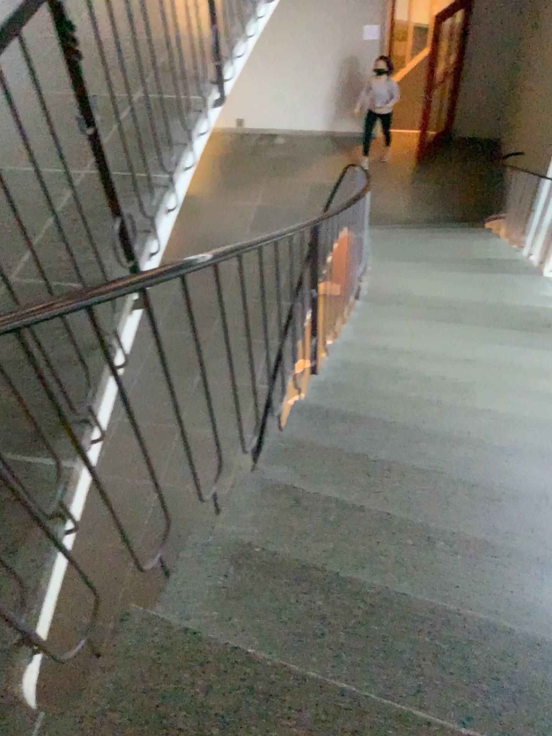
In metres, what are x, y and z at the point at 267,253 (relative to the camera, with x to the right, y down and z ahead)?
(-0.02, -0.35, 2.02)

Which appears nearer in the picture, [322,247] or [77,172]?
[77,172]

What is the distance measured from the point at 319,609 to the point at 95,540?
61 centimetres

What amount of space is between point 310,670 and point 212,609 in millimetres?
287

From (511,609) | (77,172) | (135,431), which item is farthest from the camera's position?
(77,172)

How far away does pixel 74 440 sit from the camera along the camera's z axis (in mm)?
1396

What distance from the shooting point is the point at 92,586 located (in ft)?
3.71

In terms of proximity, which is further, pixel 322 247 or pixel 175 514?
pixel 322 247

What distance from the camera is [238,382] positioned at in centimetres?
190

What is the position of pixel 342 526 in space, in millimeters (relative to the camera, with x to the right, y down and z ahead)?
(202, 496, 1838)

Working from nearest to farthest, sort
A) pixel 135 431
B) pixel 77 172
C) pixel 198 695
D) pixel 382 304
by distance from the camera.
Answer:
pixel 198 695 → pixel 135 431 → pixel 77 172 → pixel 382 304

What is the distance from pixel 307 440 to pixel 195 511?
0.74m

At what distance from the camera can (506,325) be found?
4074 mm

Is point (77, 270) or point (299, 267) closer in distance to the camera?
point (77, 270)

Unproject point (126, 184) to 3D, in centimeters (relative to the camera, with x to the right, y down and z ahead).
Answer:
(-59, -70, 244)

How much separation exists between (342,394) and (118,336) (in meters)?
1.19

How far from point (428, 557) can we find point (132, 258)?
4.40ft

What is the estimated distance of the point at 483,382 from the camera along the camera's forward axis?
121 inches

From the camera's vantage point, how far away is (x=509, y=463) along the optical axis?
7.64ft

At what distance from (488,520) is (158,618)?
3.65ft

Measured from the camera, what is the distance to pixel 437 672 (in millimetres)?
1389

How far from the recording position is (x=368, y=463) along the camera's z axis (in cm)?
223

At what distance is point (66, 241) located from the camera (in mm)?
2035
